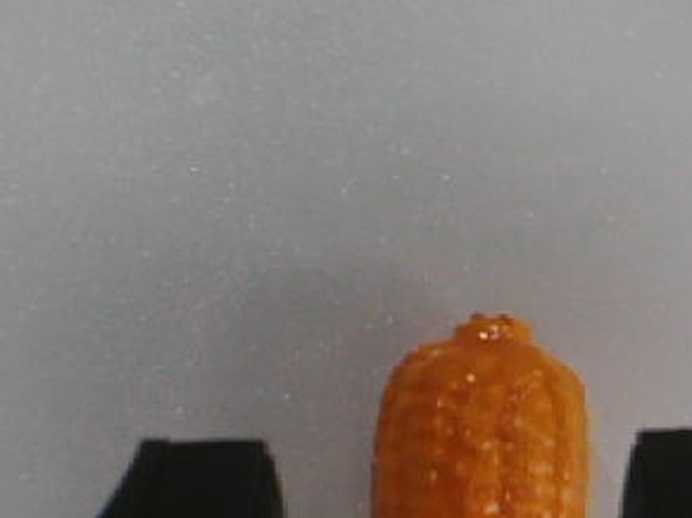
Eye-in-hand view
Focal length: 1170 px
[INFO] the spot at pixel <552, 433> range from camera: 227 millimeters
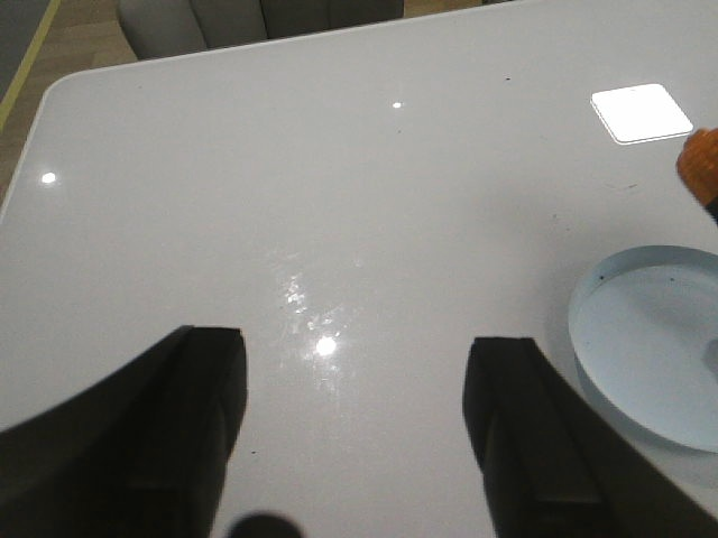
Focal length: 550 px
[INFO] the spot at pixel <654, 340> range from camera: 463 millimeters
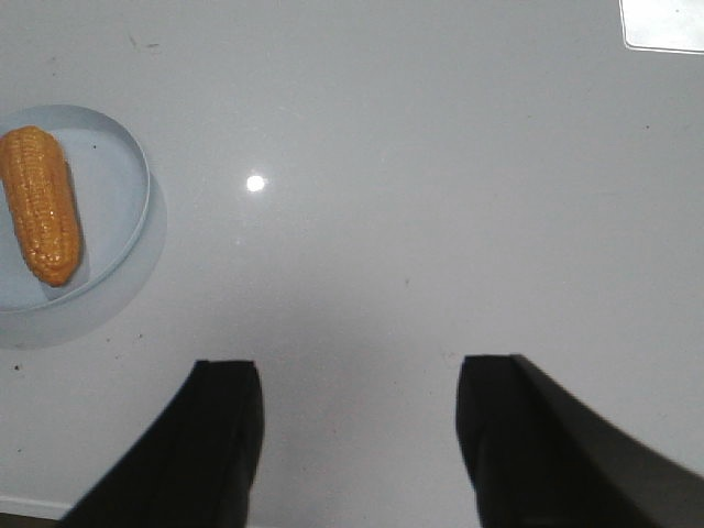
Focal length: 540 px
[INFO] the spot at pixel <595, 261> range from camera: 414 millimeters
